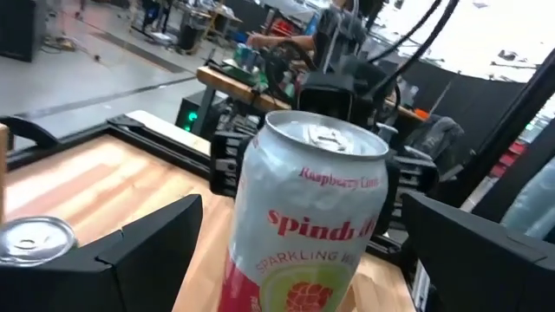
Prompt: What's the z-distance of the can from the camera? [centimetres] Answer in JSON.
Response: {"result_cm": 10.0}

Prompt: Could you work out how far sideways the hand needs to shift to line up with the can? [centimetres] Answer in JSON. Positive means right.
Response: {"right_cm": 0.2}

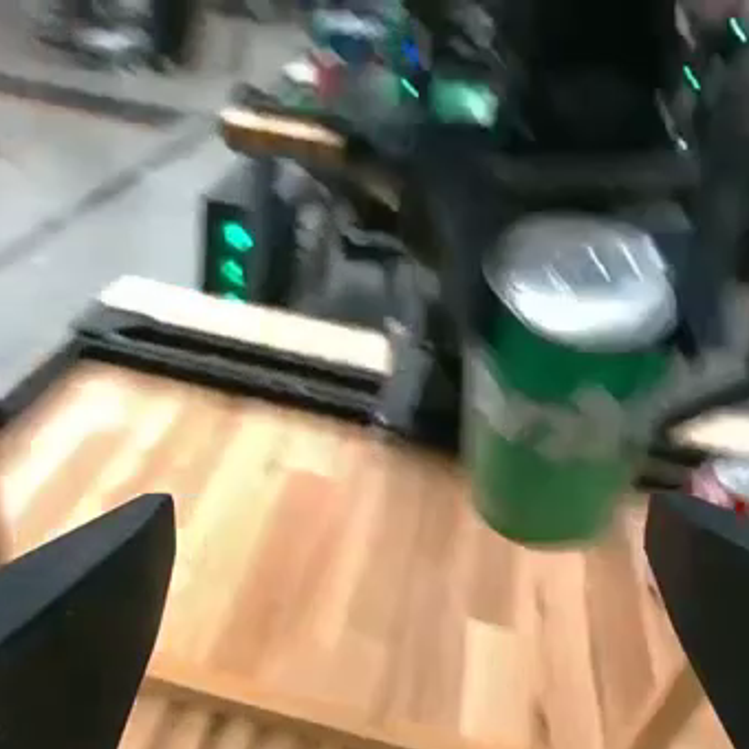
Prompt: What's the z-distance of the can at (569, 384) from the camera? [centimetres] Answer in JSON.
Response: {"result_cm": 21.8}

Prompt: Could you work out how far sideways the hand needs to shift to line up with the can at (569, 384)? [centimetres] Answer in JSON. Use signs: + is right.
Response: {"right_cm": 5.6}

